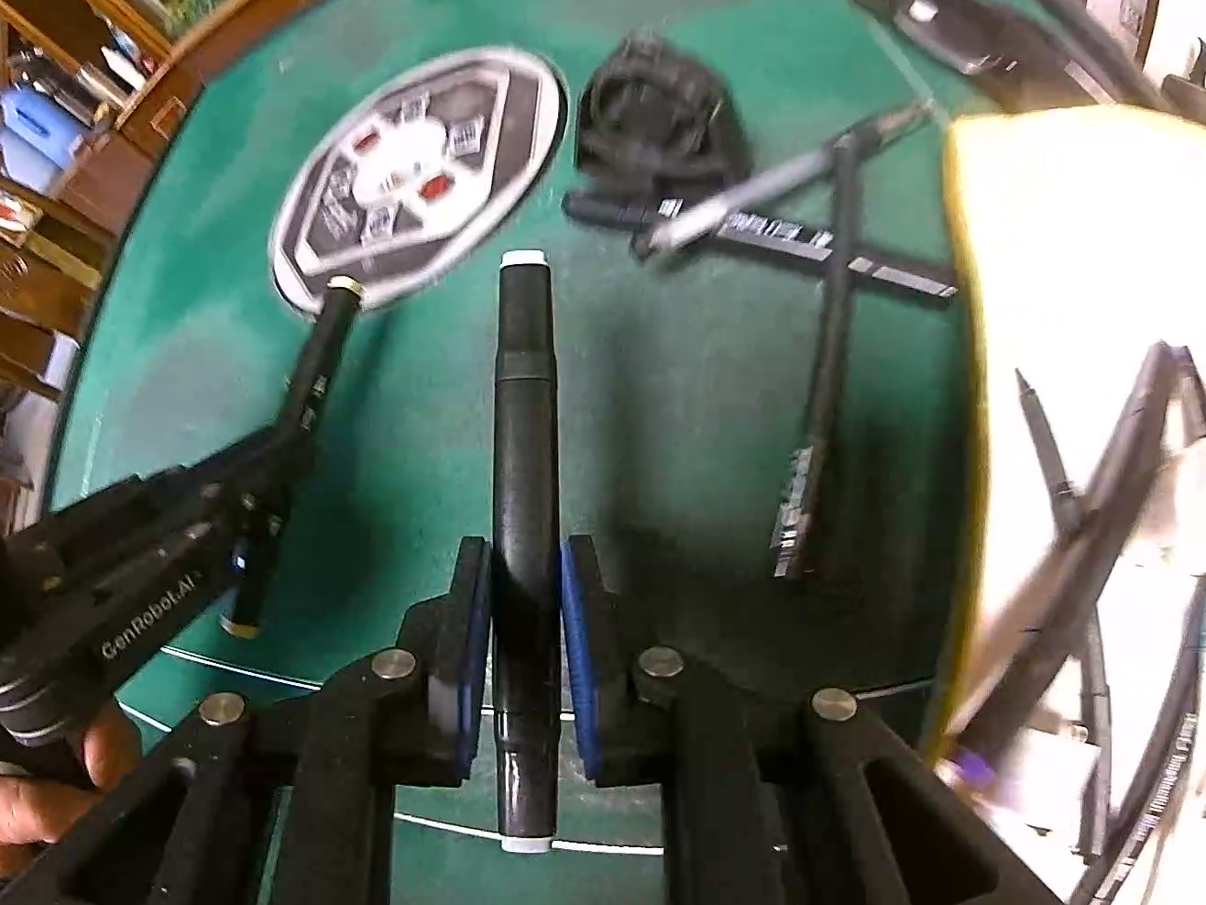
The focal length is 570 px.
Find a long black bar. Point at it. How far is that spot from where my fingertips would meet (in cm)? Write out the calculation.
Where the fingertips would meet: pixel (530, 560), depth ~ 12.9 cm
Long black bar: pixel (526, 378), depth ~ 12.9 cm
Forward = object depth - fingertip depth = 12.9 - 12.9 = 0.0 cm
Right of the fingertips ~ -0.1 cm
Down from the fingertips ~ -4.3 cm
Total distance = sqrt(forward**2 + right**2 + down**2) = sqrt(0.0**2 + (-0.1)**2 + (-4.3)**2) = 4.3 cm
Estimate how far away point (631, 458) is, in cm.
17.6
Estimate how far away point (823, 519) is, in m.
0.14
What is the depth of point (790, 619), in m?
0.14
